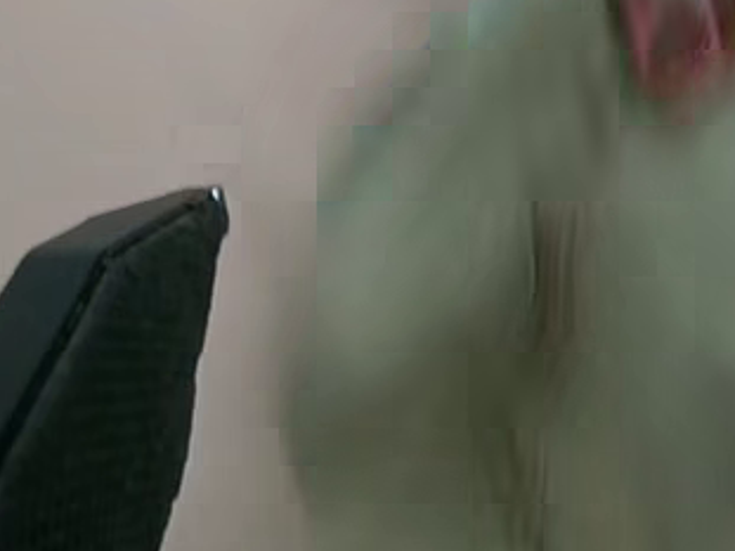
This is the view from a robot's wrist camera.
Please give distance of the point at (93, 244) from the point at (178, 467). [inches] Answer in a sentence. The segment joining the point at (93, 244) and the point at (178, 467) has a length of 0.9 inches.
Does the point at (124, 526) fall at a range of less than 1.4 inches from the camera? No.
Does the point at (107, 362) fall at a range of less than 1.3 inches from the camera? No.
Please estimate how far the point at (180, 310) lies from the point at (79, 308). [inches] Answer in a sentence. As the crow flies, the point at (180, 310) to the point at (79, 308) is 0.7 inches.
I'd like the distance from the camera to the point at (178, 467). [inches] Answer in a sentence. The photo places the point at (178, 467) at a depth of 3.5 inches.
